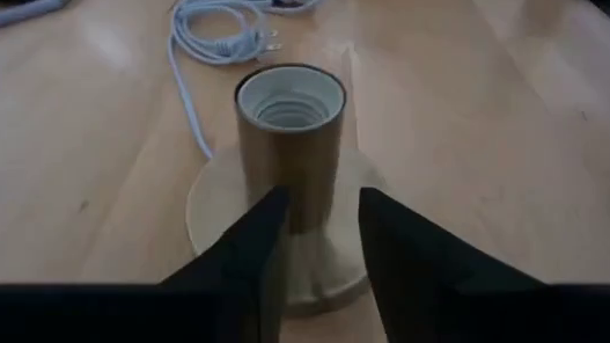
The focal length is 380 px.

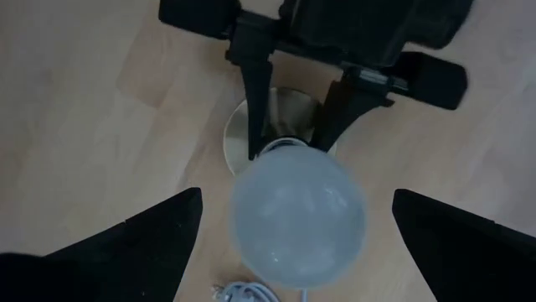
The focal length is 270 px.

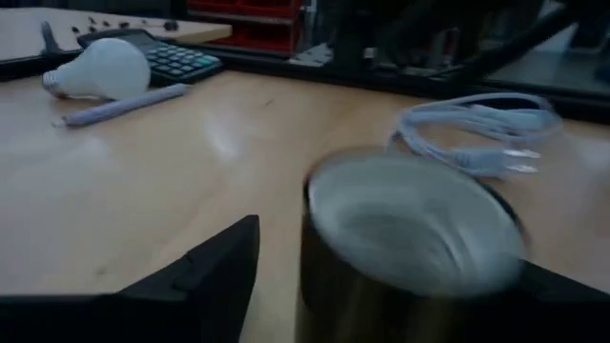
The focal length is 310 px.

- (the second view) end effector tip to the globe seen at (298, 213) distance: 0.7 centimeters
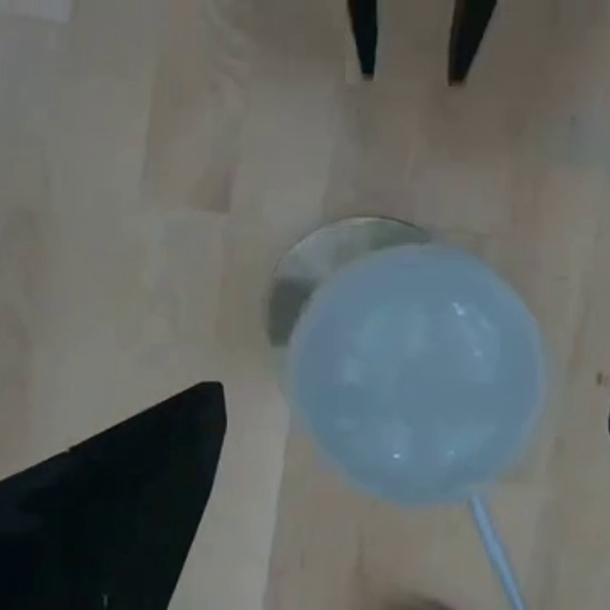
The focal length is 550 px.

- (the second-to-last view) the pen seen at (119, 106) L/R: left
